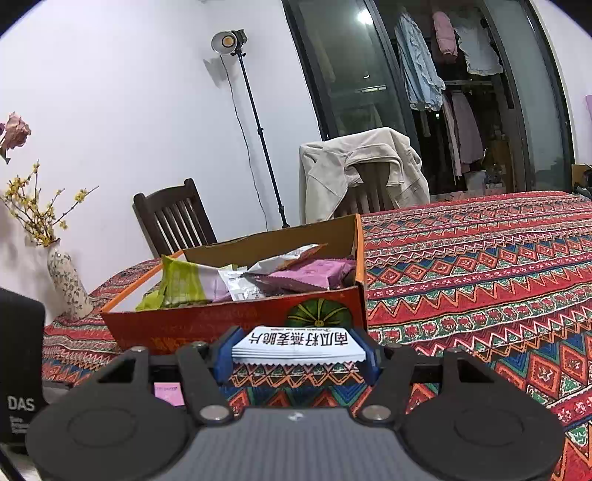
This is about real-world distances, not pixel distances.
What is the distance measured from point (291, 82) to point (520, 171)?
9.984 feet

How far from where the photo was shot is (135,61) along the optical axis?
0.833m

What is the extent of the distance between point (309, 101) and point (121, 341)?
1915 millimetres

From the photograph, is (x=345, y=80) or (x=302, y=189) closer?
(x=302, y=189)

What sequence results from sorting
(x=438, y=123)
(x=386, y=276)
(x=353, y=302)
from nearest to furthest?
(x=353, y=302) → (x=386, y=276) → (x=438, y=123)

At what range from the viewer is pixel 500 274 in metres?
0.275

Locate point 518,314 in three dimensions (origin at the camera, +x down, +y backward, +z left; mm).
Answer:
(47, -204, -219)

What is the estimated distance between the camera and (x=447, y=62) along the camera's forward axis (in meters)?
1.874

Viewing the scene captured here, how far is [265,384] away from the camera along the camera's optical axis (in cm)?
22.8

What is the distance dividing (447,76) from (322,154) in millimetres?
2460

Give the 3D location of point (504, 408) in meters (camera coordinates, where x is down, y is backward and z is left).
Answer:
(0.034, -0.046, -0.051)

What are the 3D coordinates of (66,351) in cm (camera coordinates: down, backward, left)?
(15.7, -35.9, 42.7)

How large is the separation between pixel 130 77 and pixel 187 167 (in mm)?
551

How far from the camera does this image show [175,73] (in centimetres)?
113.5

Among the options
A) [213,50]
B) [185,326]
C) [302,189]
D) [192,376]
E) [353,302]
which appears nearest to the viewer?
[192,376]

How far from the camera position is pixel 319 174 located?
1.152 metres

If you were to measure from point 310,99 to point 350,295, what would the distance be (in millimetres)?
1918

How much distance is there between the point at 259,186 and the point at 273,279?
1.693 metres

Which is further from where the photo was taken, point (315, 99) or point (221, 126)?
point (315, 99)

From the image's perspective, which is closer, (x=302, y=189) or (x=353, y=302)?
(x=353, y=302)

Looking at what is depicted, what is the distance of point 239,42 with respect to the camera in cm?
138.2

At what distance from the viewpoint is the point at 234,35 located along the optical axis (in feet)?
4.308

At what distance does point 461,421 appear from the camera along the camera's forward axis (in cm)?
4.6
